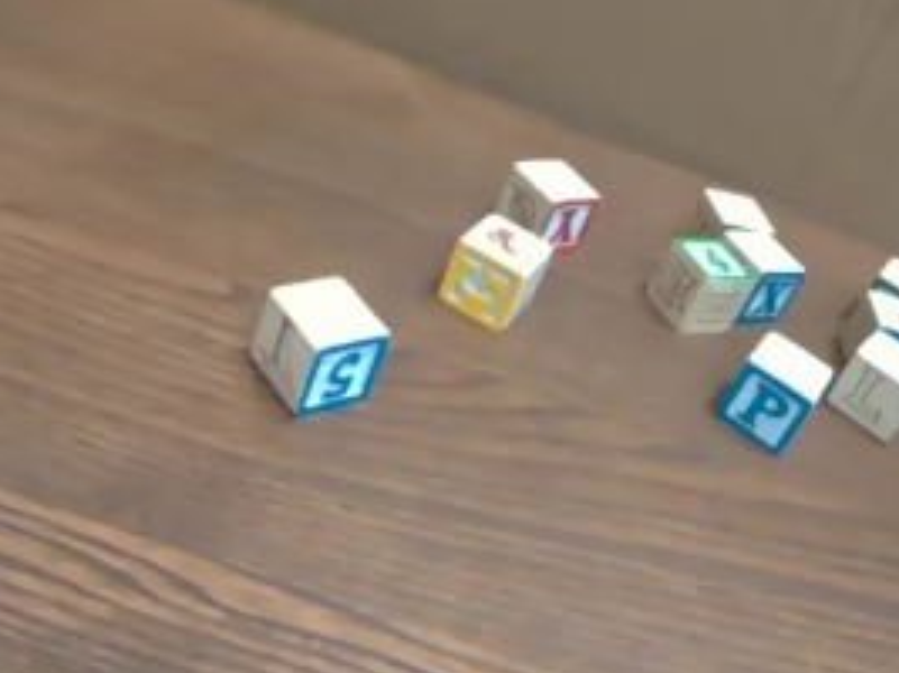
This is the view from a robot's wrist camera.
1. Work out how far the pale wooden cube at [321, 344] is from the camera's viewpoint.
~34.0 cm.
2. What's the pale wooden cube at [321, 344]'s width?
~3.8 cm.
